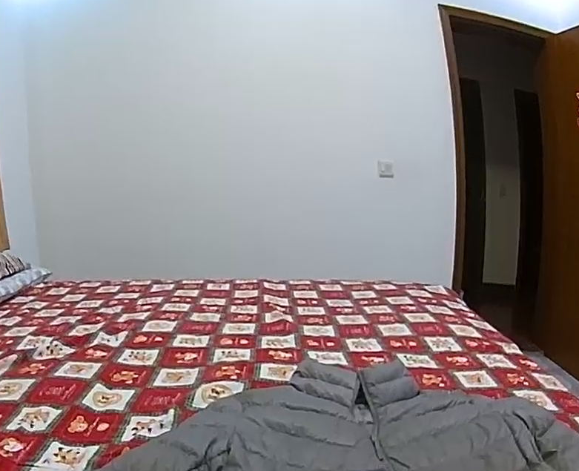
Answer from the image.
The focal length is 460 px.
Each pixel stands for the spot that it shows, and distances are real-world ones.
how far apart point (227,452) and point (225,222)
209 cm

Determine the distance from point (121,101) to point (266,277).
129 cm

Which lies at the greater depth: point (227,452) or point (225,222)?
point (225,222)

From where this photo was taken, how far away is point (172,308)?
120 cm

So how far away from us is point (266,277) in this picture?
254 cm

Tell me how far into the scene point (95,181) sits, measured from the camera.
244 cm

